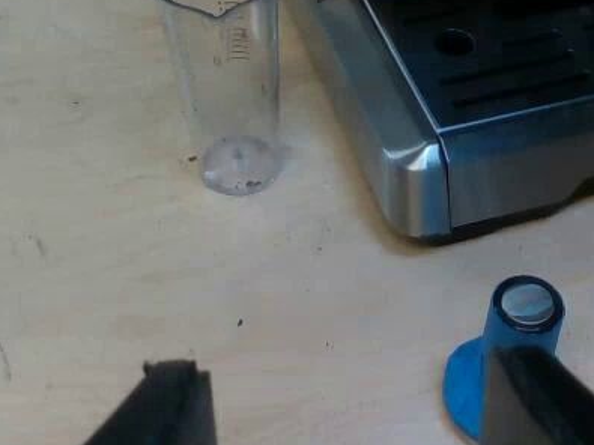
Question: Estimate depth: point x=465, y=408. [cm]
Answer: 35.0cm

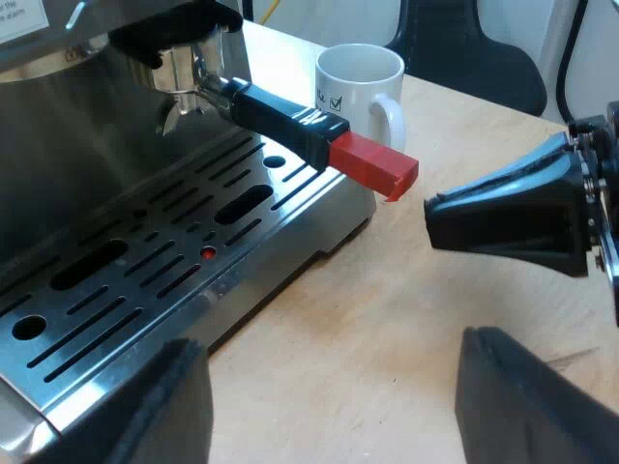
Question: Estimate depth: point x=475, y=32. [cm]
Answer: 118.8cm

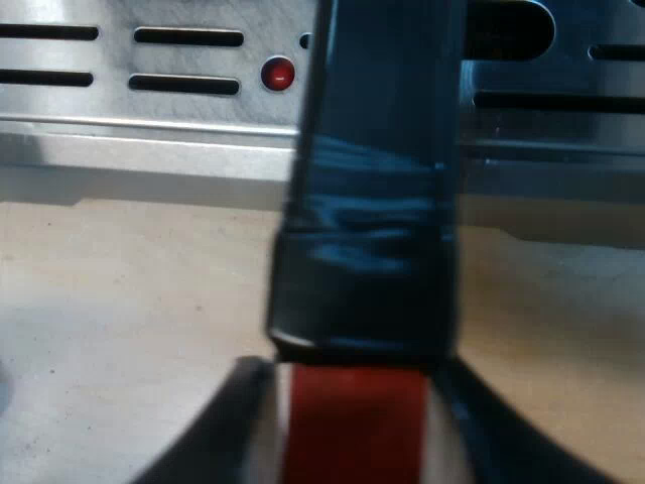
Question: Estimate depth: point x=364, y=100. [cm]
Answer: 9.7cm

